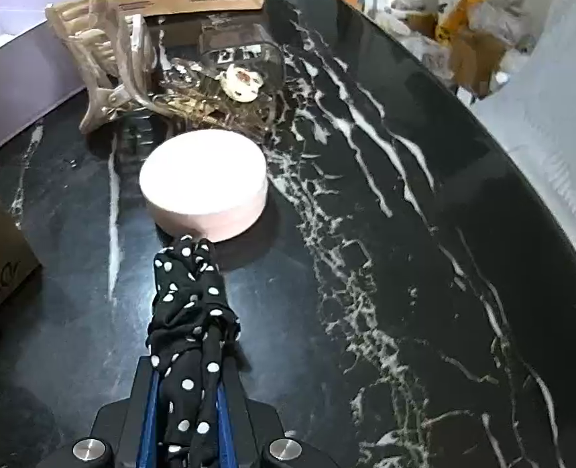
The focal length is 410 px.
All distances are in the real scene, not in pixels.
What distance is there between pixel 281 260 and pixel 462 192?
97 mm

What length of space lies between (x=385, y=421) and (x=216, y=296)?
67mm

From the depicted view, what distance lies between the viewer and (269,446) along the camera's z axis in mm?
78

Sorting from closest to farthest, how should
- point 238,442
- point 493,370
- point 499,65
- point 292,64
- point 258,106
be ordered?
point 238,442 < point 493,370 < point 258,106 < point 292,64 < point 499,65

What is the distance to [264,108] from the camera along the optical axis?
0.199 m

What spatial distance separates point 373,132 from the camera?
211 mm

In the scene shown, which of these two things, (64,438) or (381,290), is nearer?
(64,438)

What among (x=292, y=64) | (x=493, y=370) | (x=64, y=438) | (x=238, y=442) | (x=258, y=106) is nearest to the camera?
(x=238, y=442)

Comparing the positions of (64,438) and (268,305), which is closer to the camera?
(64,438)

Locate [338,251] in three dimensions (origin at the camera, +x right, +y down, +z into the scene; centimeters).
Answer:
(2.0, 0.7, 16.0)

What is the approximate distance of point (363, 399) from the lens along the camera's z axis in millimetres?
124

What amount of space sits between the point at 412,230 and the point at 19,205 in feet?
0.605

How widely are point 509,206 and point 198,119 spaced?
156 millimetres

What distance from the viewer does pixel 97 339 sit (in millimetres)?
131

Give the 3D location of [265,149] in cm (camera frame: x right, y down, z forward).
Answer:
(-1.0, -4.1, 19.8)

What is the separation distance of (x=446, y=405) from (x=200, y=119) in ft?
0.512

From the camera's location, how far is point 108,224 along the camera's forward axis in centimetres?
16.5

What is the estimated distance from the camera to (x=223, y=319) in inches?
4.49

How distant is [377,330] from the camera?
0.460ft

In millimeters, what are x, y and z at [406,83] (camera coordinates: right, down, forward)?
(80, -95, 247)

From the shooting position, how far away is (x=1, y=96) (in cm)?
18.9

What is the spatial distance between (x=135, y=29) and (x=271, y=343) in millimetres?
162
